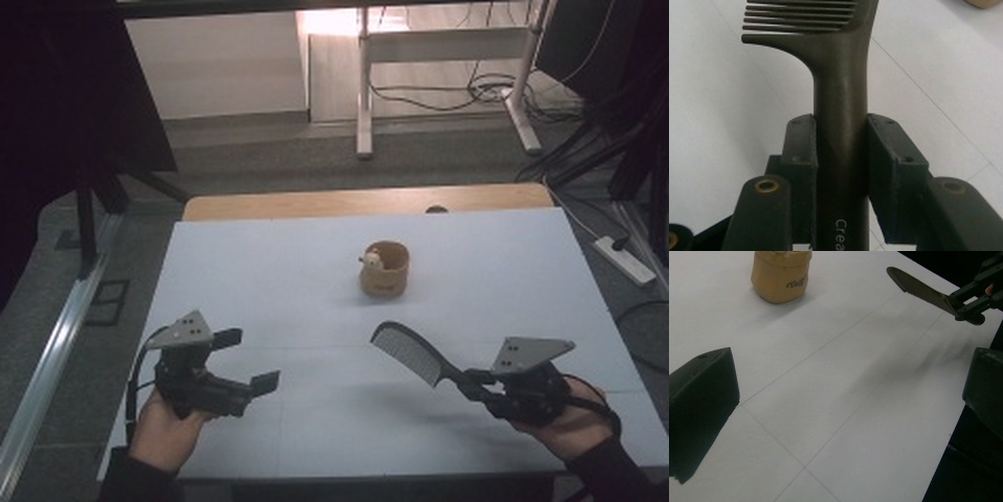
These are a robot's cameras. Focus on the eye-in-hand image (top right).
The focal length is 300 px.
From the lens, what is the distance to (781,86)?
8.27 inches

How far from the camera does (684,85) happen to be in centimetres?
20.1

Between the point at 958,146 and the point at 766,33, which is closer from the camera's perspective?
the point at 766,33

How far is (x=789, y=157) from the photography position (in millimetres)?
74

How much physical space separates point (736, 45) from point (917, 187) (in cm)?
19.2

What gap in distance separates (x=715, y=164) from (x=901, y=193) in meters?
0.139

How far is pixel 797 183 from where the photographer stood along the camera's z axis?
72 mm

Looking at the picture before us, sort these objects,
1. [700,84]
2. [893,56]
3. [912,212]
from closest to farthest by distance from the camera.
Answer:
[912,212], [700,84], [893,56]

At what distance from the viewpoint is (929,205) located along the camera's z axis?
0.068 meters

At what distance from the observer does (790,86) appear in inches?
8.29

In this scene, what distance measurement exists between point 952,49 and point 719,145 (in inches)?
7.51

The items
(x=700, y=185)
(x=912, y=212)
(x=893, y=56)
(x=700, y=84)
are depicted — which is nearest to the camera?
(x=912, y=212)

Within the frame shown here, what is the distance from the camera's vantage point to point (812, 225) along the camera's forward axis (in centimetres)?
7.6

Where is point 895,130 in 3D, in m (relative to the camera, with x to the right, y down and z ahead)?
(0.018, 0.001, 0.091)

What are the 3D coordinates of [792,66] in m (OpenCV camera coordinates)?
(-0.033, -0.044, 0.219)

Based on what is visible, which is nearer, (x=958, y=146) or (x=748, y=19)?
(x=748, y=19)

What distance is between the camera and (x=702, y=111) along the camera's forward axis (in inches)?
7.63

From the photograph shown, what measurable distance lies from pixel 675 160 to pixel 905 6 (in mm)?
220

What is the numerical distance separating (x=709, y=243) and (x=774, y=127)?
134 millimetres

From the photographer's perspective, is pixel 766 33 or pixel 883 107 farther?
pixel 883 107

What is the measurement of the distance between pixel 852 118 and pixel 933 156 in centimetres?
12.5

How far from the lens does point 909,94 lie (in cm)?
21.9

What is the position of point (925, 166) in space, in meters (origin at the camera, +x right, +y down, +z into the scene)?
(0.021, 0.010, 0.073)
